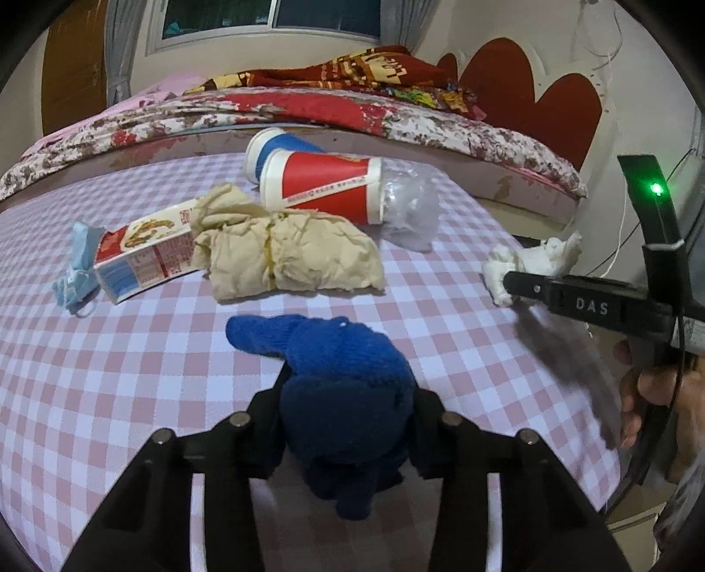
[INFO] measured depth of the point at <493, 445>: 6.6 cm
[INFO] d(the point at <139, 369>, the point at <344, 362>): 11.9 cm
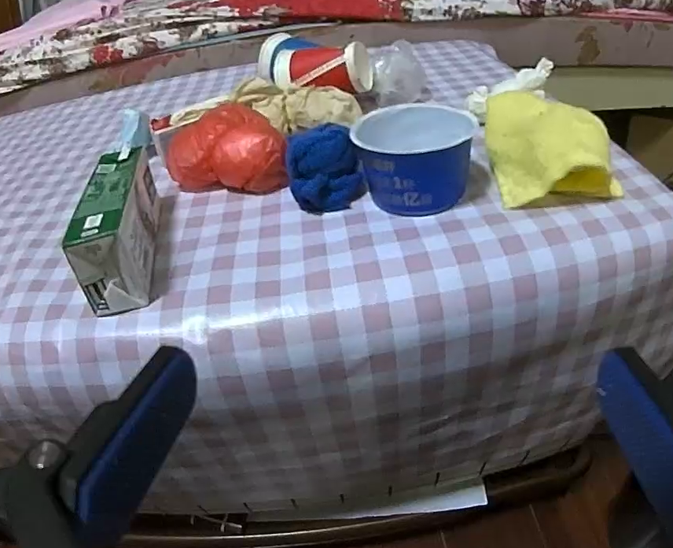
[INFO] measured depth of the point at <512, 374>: 30.0 cm
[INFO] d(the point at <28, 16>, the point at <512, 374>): 239.7 cm
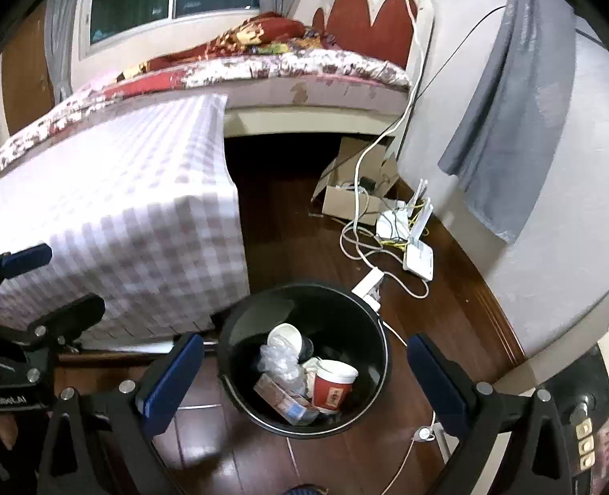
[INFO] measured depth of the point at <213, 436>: 38.1 cm
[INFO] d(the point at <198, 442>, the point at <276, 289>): 38.9 cm
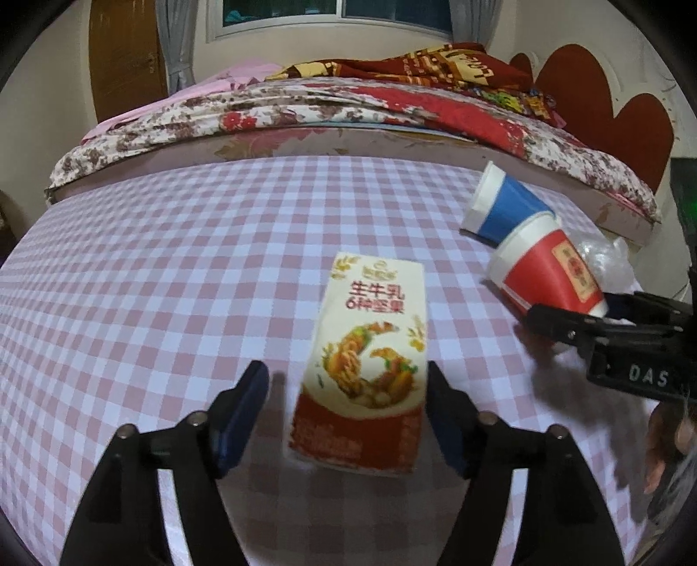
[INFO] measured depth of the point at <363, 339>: 12.8 cm
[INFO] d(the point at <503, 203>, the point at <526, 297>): 8.3 cm
